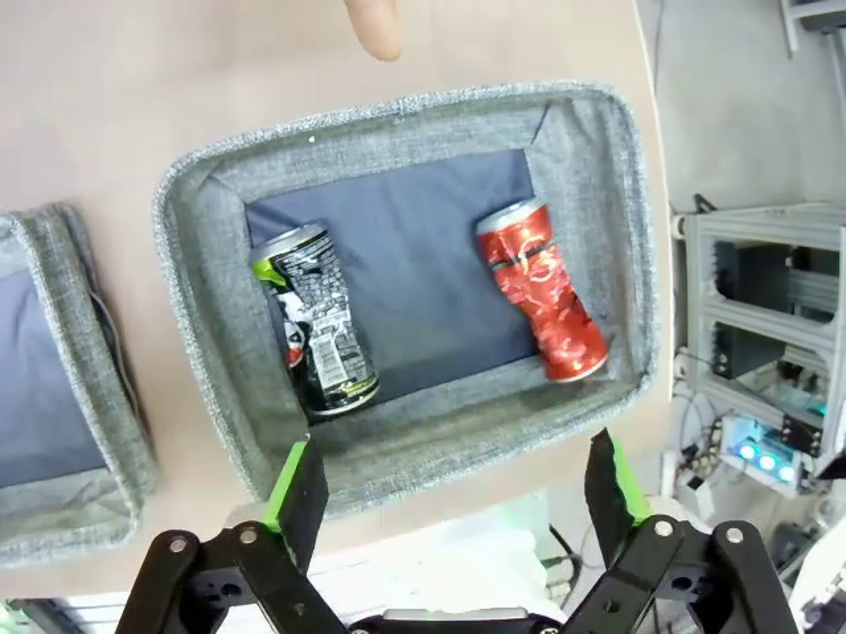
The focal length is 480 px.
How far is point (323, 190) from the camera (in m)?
0.299
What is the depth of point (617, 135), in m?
0.282
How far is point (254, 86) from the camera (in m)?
0.278
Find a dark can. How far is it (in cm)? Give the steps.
Pixel: (315, 320)
Opposite edges: (285, 232), (346, 412)
Span in pixels = √((346 - 285)² + (412 - 232)²) = 190 px
Real span ≈ 11.4 cm
Depth = focal length × real span / span in pixels = 480 × 11.4 / 190 = 28.8 cm
